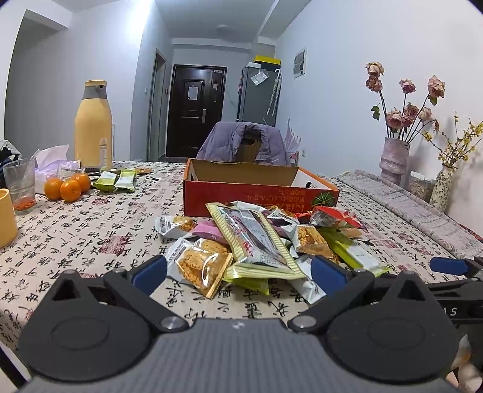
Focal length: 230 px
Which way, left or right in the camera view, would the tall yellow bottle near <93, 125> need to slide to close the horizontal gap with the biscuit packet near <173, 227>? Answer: right
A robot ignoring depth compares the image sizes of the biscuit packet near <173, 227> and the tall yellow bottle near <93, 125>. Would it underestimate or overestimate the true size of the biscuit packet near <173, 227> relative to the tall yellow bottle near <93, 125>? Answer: overestimate
